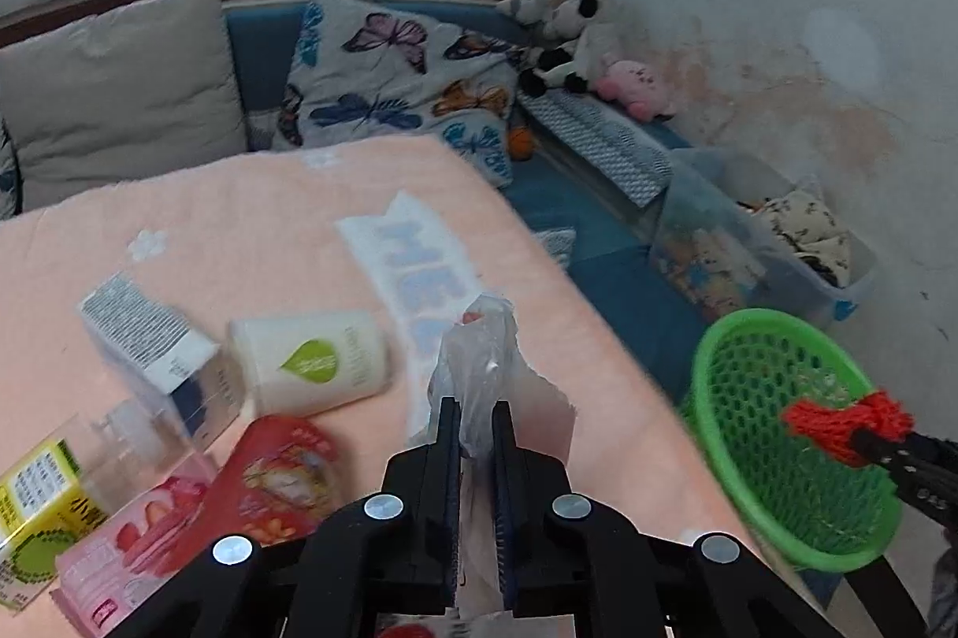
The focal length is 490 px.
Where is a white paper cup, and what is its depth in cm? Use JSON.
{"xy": [312, 358], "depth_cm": 24.8}
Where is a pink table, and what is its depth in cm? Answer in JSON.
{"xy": [233, 229], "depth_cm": 40.1}
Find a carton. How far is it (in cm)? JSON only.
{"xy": [155, 339], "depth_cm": 22.7}
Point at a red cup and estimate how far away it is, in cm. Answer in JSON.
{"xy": [280, 481], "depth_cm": 18.6}
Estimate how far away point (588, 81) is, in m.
1.164
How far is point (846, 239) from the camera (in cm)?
70.4
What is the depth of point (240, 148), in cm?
103.0
